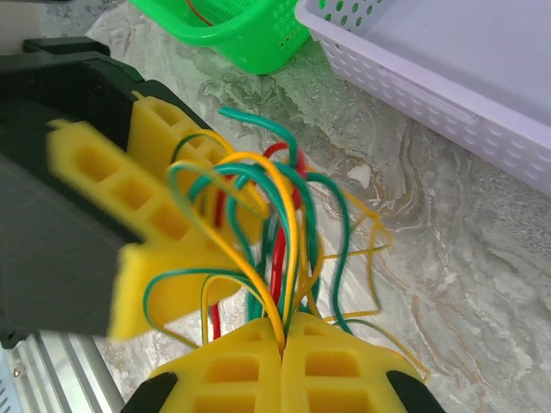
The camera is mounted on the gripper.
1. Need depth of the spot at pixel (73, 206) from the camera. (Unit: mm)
72 millimetres
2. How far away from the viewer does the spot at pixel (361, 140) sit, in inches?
11.6 inches
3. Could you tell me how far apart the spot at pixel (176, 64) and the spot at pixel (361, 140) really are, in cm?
26.9 centimetres
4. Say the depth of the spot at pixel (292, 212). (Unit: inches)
3.1 inches
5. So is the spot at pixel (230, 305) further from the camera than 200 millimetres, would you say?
yes
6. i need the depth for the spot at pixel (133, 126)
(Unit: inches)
4.4 inches
